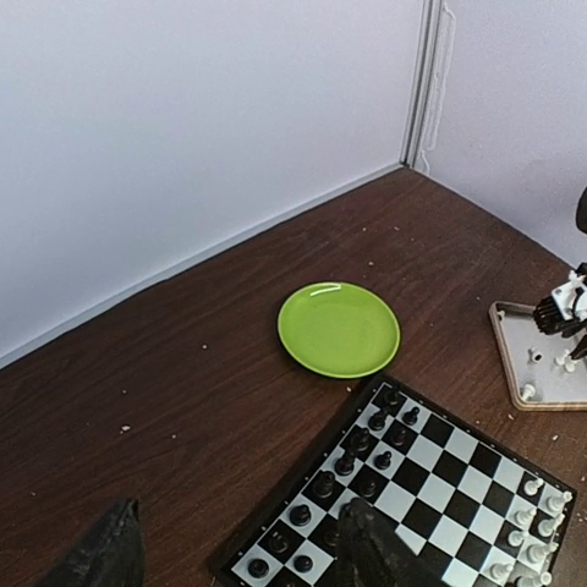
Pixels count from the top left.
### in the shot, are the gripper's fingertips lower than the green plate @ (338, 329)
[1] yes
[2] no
1

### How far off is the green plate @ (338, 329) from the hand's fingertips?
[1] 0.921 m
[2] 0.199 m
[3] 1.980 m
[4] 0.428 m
4

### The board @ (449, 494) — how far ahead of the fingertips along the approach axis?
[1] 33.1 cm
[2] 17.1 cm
2

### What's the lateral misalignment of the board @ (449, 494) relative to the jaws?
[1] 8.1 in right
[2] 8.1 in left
1

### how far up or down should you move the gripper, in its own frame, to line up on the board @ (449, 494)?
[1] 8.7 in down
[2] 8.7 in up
1

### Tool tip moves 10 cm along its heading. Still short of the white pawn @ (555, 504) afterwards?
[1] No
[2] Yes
2

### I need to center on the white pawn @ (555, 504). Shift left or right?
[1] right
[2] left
1

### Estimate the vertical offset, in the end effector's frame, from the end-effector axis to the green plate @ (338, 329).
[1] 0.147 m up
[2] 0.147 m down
2

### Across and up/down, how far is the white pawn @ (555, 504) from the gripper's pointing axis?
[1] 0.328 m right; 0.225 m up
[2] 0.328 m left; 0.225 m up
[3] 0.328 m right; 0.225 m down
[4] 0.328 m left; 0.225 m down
3

